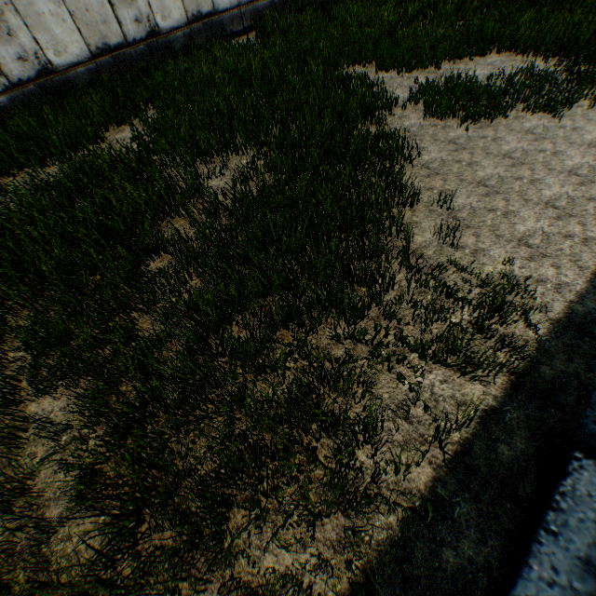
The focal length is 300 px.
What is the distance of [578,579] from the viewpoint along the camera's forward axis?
6.57 ft

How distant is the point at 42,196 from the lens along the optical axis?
5.38 meters

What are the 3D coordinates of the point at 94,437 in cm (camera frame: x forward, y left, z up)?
(293, 200, -137)

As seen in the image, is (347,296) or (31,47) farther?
(31,47)

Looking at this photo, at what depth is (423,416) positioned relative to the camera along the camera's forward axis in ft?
9.63

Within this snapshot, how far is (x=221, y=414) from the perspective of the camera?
9.91ft

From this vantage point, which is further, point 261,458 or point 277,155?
point 277,155

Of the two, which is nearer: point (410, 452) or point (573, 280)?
point (410, 452)

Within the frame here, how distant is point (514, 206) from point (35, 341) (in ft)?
23.0

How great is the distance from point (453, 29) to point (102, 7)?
34.9 ft

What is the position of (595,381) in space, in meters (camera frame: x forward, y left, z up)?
(2.95, -2.94, -0.82)

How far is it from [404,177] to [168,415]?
5.19 metres

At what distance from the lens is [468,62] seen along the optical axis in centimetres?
802

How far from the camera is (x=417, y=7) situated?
1048 cm

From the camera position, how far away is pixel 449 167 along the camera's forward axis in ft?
17.5

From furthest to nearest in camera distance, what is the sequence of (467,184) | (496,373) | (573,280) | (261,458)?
(467,184) → (573,280) → (496,373) → (261,458)

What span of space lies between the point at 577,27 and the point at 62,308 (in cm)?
1261

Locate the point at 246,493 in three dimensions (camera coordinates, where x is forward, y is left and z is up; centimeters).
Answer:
(273, 47, -179)

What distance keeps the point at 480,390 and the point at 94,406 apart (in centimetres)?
389

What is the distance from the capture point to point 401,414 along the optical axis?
9.74 feet

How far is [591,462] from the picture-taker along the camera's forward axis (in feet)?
7.86

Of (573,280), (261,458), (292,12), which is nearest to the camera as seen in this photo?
(261,458)

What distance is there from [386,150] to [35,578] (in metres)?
7.13
